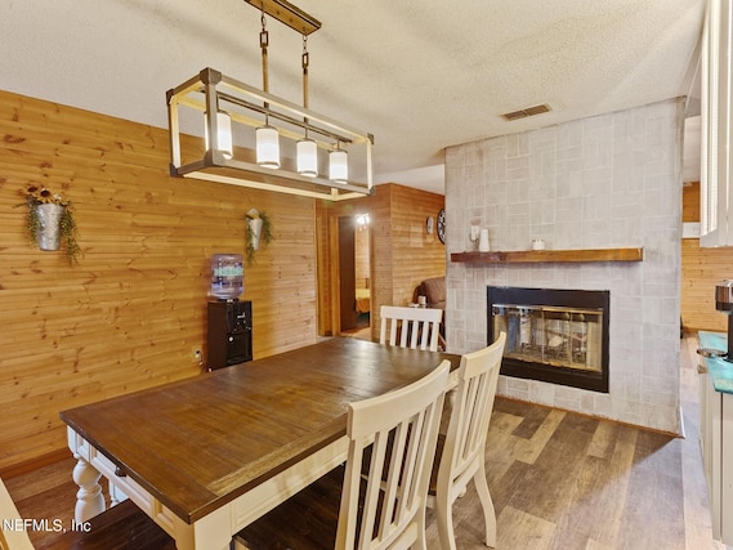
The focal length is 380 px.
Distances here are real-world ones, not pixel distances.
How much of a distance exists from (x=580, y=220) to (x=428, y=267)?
3.59m

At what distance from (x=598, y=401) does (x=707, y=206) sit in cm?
185

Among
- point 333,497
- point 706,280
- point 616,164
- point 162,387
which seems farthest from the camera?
point 706,280

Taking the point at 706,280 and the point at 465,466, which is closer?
the point at 465,466

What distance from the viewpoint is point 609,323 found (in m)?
3.06

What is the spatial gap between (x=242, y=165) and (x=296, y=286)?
3004 mm

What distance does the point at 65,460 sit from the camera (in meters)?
2.64

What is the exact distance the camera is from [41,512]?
6.81 ft

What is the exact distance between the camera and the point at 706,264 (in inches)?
250

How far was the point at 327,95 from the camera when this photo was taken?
2614 mm

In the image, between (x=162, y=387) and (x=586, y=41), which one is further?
(x=586, y=41)

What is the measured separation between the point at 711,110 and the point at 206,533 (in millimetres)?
2587

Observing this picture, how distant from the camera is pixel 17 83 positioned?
233 cm

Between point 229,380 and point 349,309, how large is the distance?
5.05 meters

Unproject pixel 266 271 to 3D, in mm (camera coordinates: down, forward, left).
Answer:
(-41, 4033, 1082)

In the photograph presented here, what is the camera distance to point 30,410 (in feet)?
8.29

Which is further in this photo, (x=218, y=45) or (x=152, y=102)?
(x=152, y=102)

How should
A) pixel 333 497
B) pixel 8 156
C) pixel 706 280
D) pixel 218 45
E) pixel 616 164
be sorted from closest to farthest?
1. pixel 333 497
2. pixel 218 45
3. pixel 8 156
4. pixel 616 164
5. pixel 706 280

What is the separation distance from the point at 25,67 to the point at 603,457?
170 inches

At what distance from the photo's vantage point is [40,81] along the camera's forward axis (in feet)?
7.62

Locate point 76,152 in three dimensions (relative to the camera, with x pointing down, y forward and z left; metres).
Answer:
(-0.89, 2.73, 2.12)

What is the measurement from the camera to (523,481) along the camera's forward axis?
89.9 inches

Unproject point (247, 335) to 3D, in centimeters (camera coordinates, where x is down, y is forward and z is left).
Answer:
(55, 339, 107)
